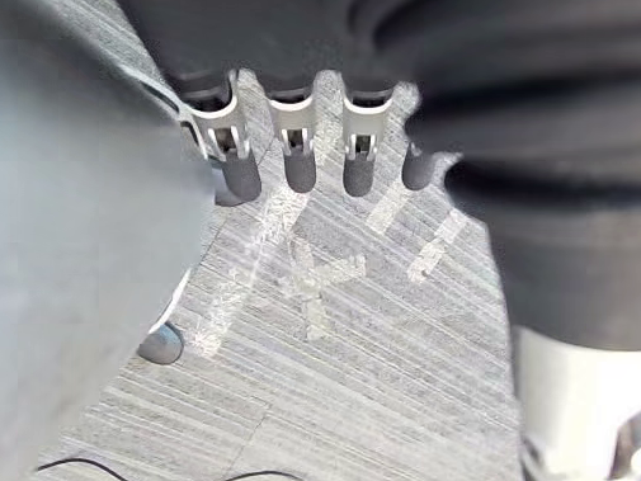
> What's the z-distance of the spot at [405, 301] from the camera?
633 mm
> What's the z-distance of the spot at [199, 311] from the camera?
607 mm
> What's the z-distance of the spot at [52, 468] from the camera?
646 mm
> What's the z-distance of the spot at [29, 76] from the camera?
81 mm
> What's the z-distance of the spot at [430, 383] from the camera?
675 mm
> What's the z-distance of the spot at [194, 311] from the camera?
607 mm
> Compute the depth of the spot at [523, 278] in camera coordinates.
62 mm
